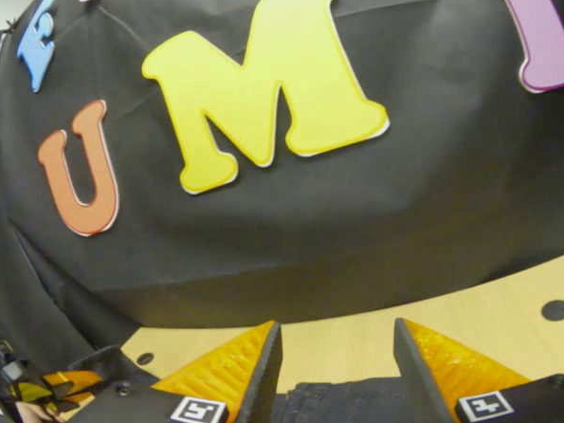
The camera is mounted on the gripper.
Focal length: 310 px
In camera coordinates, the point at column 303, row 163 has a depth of 43.5 centimeters.
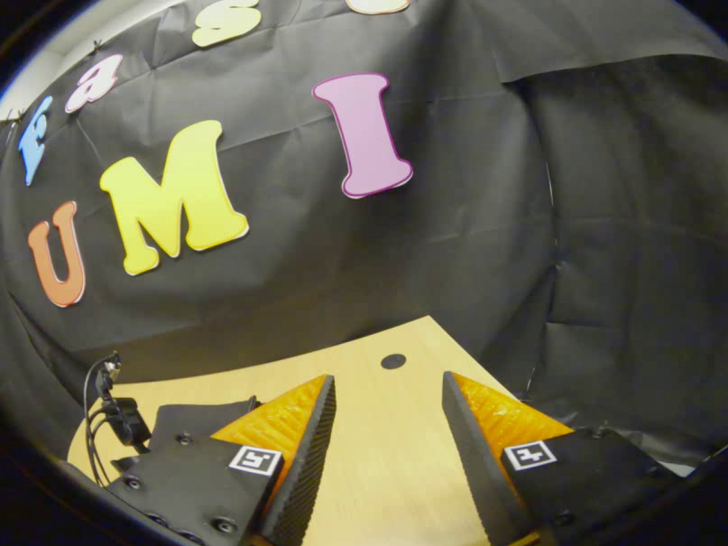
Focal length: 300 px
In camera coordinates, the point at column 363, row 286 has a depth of 65.8 centimeters.
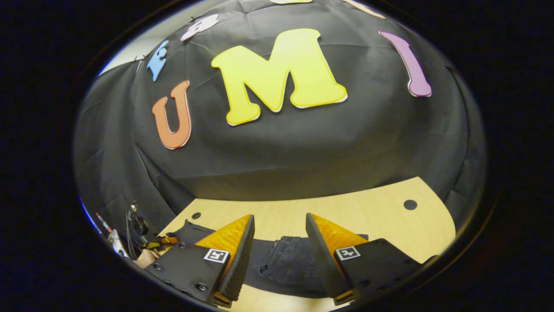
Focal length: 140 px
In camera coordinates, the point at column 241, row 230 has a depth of 10.6 centimeters.
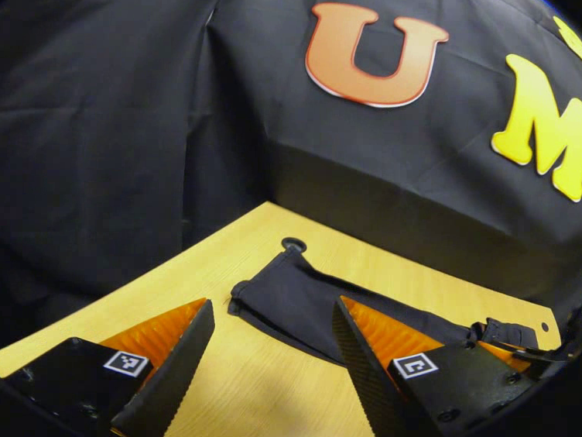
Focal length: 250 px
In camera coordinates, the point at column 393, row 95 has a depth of 42.6 centimeters.
